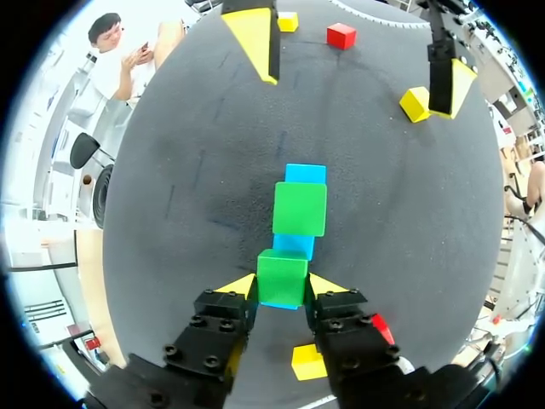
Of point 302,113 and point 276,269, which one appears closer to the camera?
point 276,269

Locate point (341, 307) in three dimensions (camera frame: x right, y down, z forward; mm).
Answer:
(27, 44, 68)

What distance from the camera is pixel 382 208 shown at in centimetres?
15.1

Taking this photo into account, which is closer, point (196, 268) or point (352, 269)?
point (352, 269)

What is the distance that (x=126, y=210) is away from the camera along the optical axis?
0.196 m

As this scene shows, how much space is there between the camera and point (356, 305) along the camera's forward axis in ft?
0.223

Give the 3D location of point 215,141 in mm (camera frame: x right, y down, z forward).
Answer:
(-71, -73, 179)

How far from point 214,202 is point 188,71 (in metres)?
0.235

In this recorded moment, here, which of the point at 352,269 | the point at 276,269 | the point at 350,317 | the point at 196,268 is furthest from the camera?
the point at 196,268

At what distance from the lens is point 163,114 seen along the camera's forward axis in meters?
0.197

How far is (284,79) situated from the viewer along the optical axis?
0.173 metres

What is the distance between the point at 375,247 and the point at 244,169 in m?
0.147

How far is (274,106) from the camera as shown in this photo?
0.565 feet

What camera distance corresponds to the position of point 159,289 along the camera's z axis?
7.07 inches

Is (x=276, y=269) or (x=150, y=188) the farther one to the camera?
(x=150, y=188)

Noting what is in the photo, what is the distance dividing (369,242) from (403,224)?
0.042m

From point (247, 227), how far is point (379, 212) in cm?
12.7

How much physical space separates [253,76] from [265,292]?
23.4 cm

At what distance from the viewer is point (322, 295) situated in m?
0.081

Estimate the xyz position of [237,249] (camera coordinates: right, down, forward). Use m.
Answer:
(-0.042, 0.040, 0.168)

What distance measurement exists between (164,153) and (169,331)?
9.73 inches

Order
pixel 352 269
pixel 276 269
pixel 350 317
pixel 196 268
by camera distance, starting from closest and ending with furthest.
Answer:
pixel 350 317 → pixel 276 269 → pixel 352 269 → pixel 196 268

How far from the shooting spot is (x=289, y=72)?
173 millimetres
